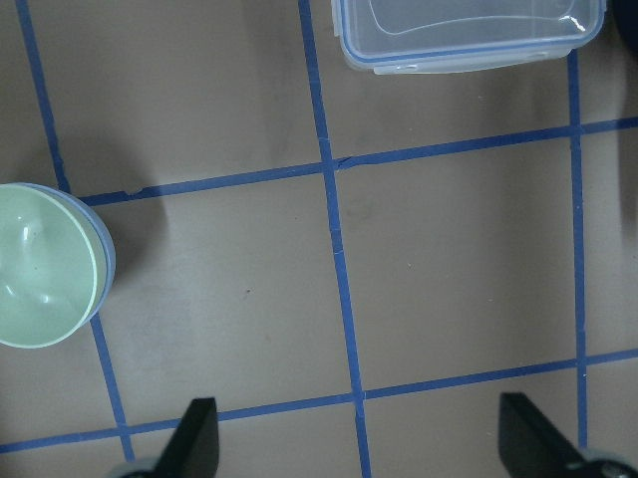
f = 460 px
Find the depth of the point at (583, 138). 43.6 cm
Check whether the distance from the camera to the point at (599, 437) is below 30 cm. Nope
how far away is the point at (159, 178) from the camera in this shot 42.9 cm
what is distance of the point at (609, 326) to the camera 47.7 cm
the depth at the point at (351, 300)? 46.0 cm
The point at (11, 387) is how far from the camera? 46.3 cm
